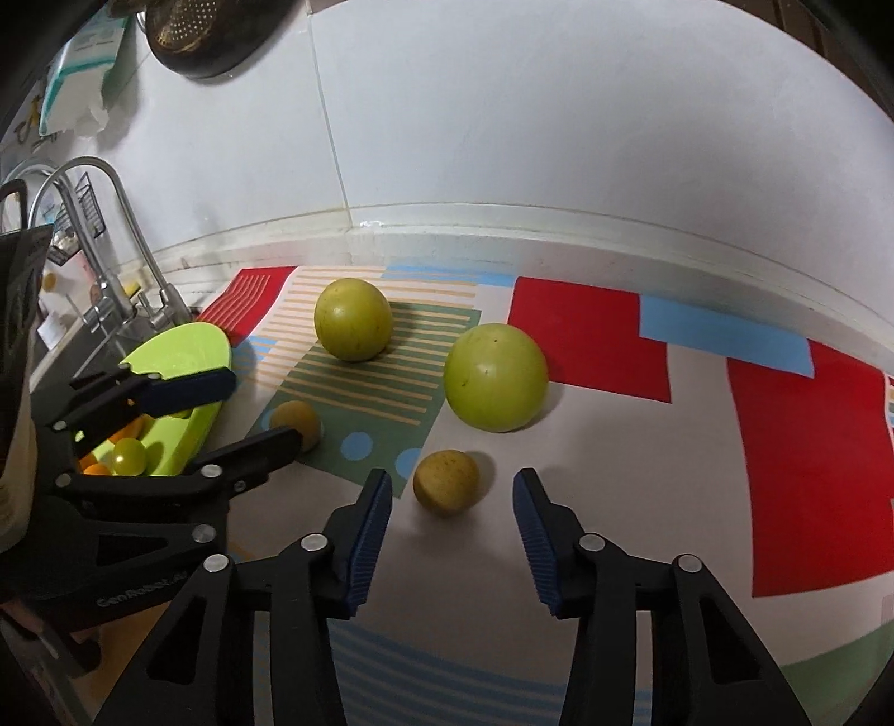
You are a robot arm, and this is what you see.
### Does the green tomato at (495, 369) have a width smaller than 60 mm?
Yes.

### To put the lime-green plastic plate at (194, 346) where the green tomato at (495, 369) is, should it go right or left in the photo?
Right.

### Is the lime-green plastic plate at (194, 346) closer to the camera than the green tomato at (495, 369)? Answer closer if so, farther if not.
Farther.

